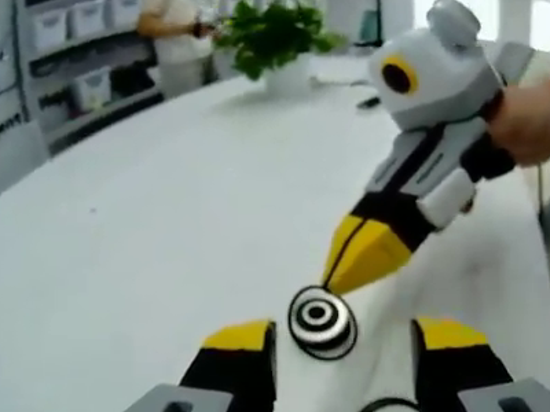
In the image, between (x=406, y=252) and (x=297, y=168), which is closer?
(x=406, y=252)

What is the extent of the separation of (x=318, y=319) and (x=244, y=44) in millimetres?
769

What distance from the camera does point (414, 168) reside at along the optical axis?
17.6 centimetres

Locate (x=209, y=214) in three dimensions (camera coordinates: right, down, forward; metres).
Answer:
(-0.081, 0.011, 0.354)

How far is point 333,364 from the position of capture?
0.174m

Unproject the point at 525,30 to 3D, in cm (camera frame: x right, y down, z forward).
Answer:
(363.1, -267.3, 255.4)

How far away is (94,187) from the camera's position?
1.621ft

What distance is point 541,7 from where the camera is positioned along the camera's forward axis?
86.23 inches

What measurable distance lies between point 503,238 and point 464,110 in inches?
6.79

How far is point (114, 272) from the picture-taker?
11.25 inches

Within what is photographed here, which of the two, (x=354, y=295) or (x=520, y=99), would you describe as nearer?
(x=520, y=99)

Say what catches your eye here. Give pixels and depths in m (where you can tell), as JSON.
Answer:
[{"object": "wheel", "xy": [323, 322], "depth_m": 0.184}, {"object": "person", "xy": [179, 6]}]

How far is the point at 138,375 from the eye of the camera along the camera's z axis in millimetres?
182

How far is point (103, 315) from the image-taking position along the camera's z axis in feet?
0.775

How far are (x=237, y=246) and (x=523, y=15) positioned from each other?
5134 millimetres

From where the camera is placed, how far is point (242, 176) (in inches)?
16.79

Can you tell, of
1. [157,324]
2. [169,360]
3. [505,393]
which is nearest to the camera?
[505,393]

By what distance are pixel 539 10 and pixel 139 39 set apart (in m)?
5.332
